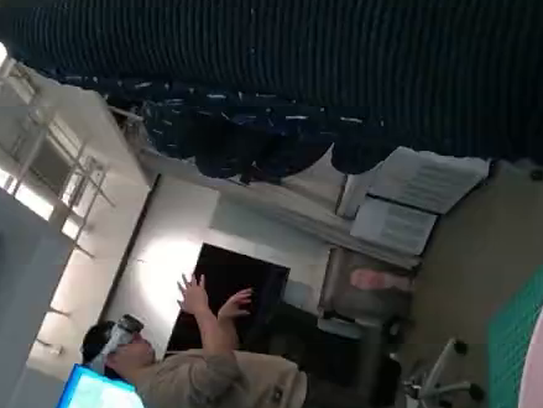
Pixel (464, 97) — depth?
a) 0.053 m b) 0.037 m c) 0.074 m
-> c) 0.074 m
The person at pixel (214, 380) — depth?
a) 0.422 m b) 0.735 m c) 1.279 m d) 0.243 m
-> c) 1.279 m
Pixel (406, 72) — depth?
a) 0.076 m b) 0.043 m
-> a) 0.076 m
Pixel (157, 66) — depth?
a) 0.088 m b) 0.051 m
-> a) 0.088 m
Pixel (209, 9) — depth?
a) 0.082 m b) 0.171 m
-> a) 0.082 m
Pixel (303, 69) — depth?
a) 0.081 m b) 0.235 m c) 0.138 m
-> a) 0.081 m
What's the depth to pixel (417, 132)?
a) 0.080 m b) 0.138 m
-> a) 0.080 m
